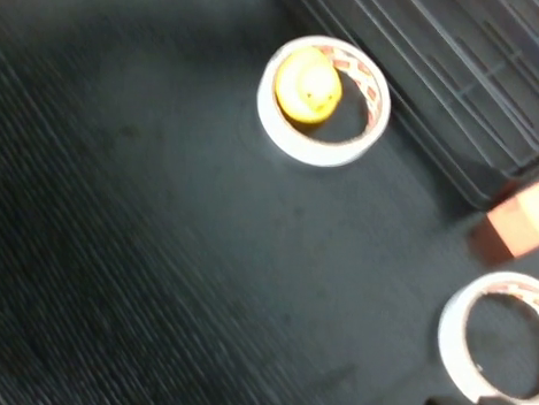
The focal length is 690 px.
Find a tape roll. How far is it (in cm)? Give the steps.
Location: (348, 59)
Opposite edges: (275, 53), (369, 147)
Apparent span = sqrt((369 - 275)^2 + (147 - 53)^2) = 133 px
Physical span ≈ 9.4 cm
Distance from the camera = focal length * physical span / apparent span = 690 * 9.4 / 133 = 48.8 cm
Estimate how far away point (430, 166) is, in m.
0.52
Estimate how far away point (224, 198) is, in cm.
47.8
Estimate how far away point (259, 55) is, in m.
0.52
